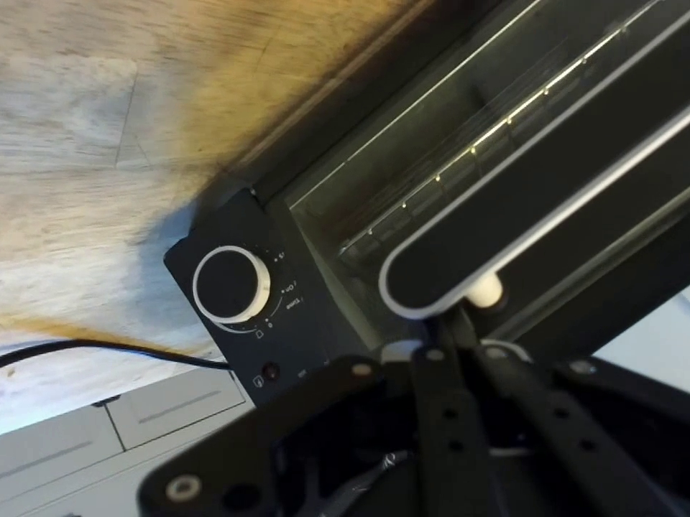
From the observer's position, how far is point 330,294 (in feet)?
0.930

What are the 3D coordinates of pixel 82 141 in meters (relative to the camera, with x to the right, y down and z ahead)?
(-0.123, -0.055, 0.247)

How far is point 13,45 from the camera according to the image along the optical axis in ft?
0.646

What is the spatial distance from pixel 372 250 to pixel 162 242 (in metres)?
0.142

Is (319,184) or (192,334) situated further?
(192,334)

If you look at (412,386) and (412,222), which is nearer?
(412,386)

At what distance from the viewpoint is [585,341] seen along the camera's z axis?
25.2 cm

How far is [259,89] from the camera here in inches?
11.25

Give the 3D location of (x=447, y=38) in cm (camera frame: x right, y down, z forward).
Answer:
(5.9, -12.7, 30.6)

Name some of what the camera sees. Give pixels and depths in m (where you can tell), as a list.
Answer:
- black cable (80, 344)
- oven knob (229, 285): 0.288 m
- handle (525, 194)

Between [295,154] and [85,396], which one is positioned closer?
[295,154]

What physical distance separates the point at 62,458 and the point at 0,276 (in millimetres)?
1112

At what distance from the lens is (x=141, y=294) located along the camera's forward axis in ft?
1.242

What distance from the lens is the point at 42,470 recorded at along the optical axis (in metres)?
1.174

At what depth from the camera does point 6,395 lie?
1.249ft

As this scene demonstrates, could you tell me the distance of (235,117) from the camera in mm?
292

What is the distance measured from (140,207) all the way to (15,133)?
0.288ft

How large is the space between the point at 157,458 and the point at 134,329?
3.249 feet
